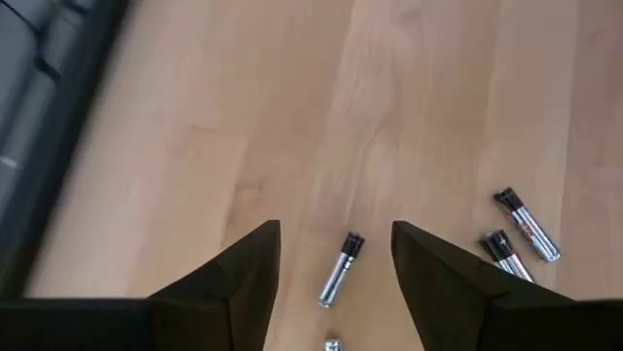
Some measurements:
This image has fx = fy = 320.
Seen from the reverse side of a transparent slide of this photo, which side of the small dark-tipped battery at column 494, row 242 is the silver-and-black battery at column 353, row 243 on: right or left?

Right

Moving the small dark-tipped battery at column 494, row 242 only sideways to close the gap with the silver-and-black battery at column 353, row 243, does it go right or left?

Left

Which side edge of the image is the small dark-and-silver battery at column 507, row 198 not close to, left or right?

Left

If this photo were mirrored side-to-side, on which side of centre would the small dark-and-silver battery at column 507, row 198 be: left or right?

Left

